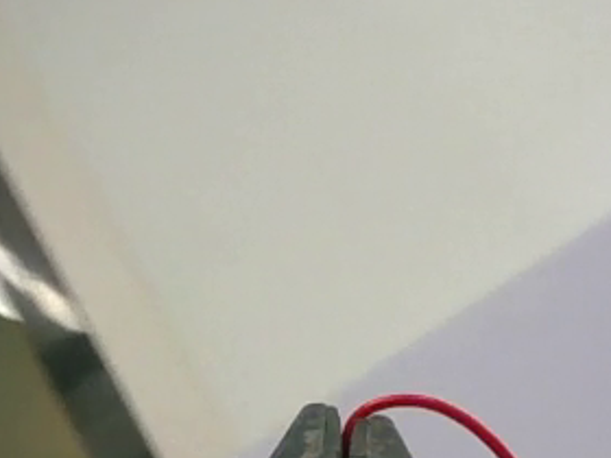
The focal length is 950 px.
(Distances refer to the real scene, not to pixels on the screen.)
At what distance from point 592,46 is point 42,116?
0.512 meters

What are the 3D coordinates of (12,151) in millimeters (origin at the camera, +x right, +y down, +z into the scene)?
(-276, -71, 915)

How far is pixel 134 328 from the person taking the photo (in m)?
0.832

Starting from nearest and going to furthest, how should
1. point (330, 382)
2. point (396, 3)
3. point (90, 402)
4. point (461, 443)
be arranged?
1. point (461, 443)
2. point (330, 382)
3. point (90, 402)
4. point (396, 3)

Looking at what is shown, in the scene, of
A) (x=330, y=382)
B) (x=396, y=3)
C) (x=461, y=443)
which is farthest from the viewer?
(x=396, y=3)

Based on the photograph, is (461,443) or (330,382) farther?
(330,382)

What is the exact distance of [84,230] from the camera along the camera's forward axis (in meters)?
0.874

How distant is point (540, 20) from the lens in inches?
33.68

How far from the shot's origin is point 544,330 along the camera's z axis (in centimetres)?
70.8

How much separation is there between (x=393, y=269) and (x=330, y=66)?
20.4cm

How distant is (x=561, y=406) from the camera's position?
26.97 inches

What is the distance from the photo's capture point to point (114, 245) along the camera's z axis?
2.828 ft

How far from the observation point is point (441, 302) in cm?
78.6

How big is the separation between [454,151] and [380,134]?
0.068 m

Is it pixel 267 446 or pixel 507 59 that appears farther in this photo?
pixel 507 59

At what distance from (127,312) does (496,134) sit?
1.179 feet

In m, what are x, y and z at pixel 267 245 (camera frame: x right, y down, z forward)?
(-0.032, 0.016, 0.834)

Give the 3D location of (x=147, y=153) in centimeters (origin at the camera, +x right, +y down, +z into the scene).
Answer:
(-14.4, -6.8, 88.7)

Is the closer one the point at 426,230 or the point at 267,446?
the point at 267,446

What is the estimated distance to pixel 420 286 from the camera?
795 mm

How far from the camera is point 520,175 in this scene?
81.0 centimetres

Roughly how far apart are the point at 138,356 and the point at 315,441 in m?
0.713

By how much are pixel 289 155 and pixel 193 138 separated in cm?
9.3
